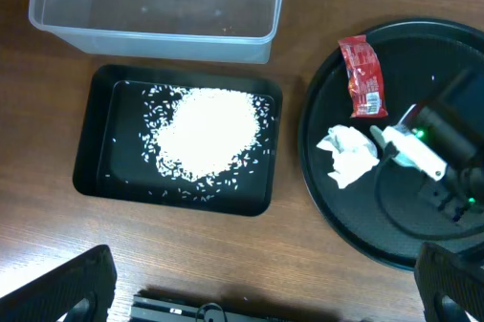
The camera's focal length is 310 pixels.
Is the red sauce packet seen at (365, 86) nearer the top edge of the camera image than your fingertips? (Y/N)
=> Y.
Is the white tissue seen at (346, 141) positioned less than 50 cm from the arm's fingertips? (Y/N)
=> Y.
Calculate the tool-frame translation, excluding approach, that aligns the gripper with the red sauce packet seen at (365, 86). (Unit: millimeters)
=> right by 136, down by 38
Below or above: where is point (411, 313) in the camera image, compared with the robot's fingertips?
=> Below.
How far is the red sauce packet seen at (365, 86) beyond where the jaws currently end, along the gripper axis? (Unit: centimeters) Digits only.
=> 35.6
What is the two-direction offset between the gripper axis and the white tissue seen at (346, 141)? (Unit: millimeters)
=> right by 108, down by 106
